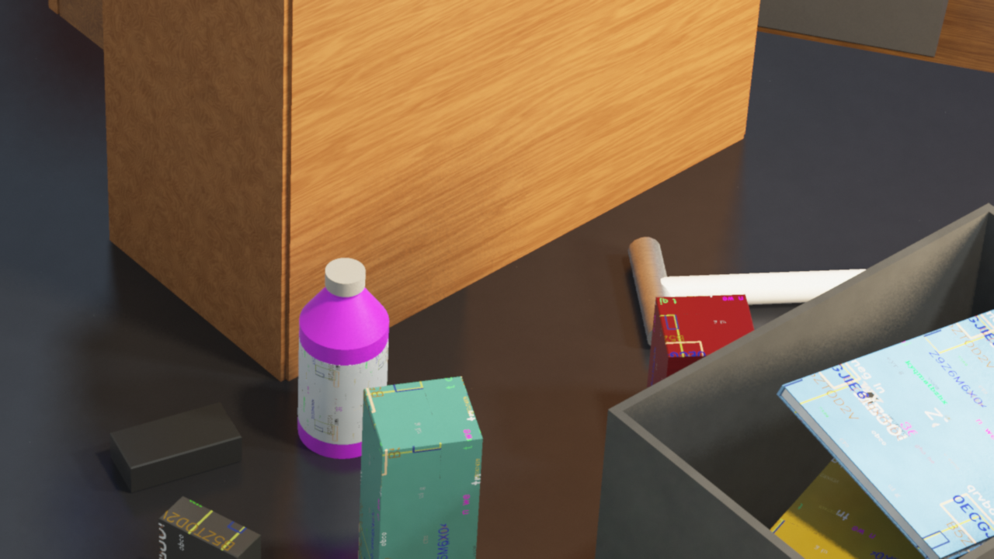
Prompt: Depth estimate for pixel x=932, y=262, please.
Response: 2.68 metres

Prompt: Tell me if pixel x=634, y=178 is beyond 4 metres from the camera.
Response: no

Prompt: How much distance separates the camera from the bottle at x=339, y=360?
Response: 2.71 metres

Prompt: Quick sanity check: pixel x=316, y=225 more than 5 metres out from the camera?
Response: no

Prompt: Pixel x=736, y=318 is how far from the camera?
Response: 2.73 metres

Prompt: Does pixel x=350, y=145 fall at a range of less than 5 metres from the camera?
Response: yes

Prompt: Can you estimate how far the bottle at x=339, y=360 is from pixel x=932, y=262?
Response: 0.45 metres

